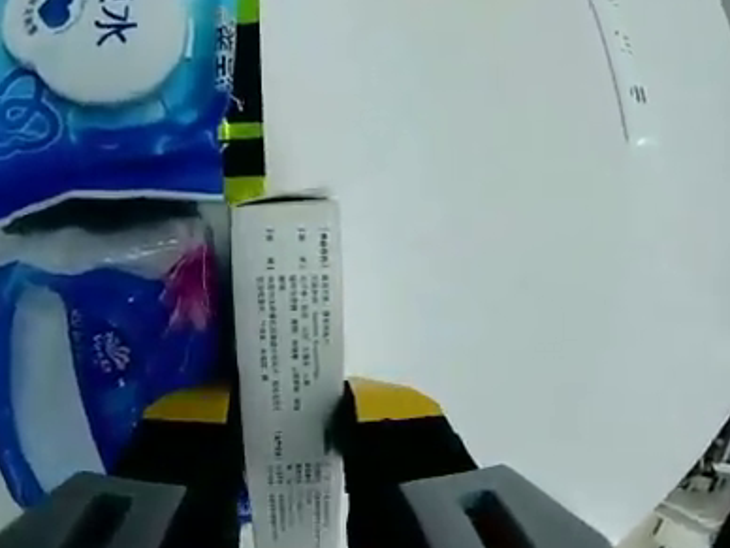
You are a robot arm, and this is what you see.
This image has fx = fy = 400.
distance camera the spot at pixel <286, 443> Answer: 9.8 cm
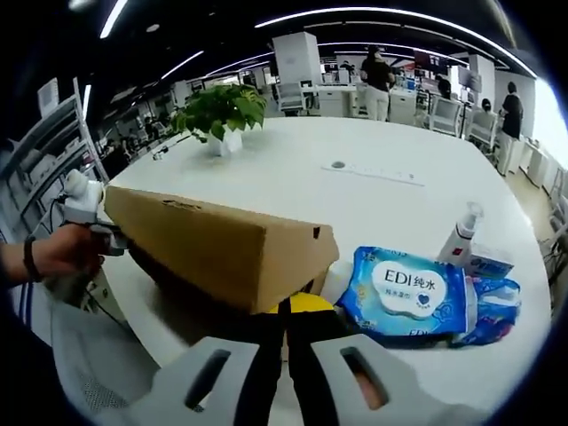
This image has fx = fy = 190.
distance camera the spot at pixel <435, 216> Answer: 29.7 cm
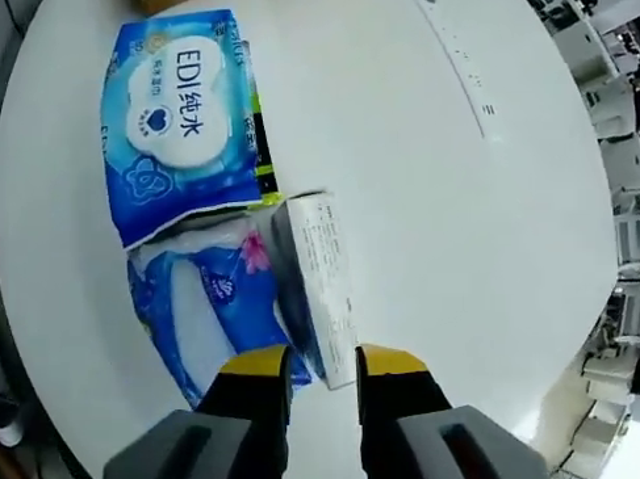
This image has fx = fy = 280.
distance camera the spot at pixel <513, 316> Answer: 28.1 cm
